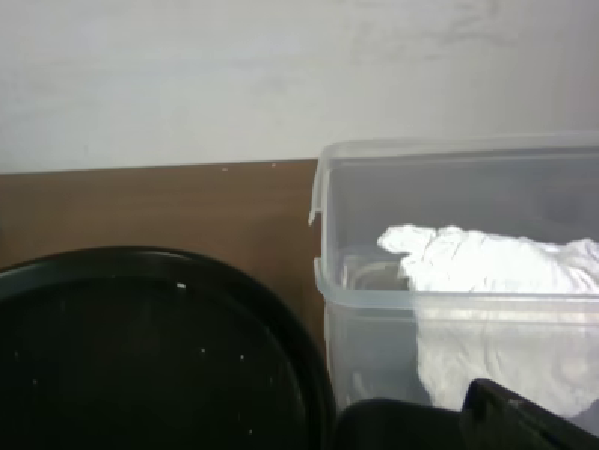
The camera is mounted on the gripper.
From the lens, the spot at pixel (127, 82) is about 0.583 meters away.
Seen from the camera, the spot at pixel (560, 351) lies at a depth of 0.252 meters.
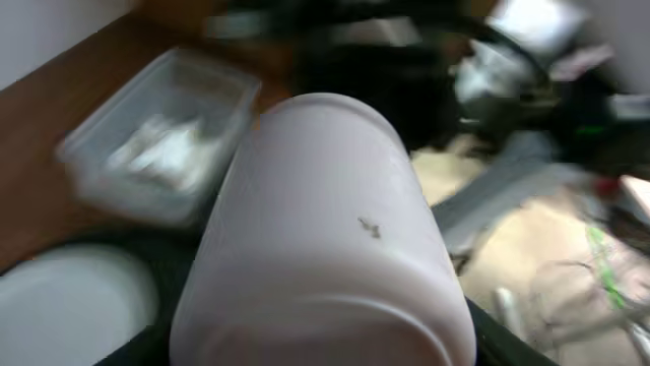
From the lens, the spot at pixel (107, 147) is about 0.538 meters away.
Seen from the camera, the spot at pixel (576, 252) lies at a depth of 2.172 meters.
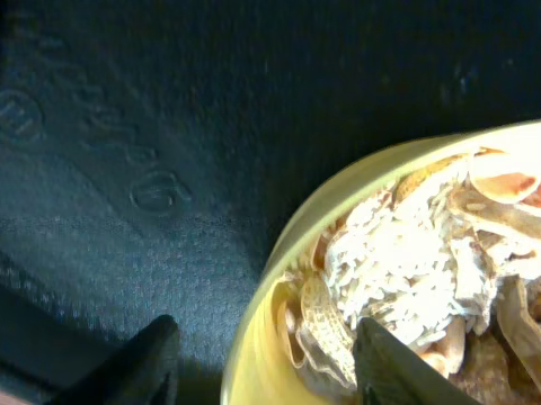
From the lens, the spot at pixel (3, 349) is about 0.110 meters away.
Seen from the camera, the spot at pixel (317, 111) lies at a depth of 0.102 meters.
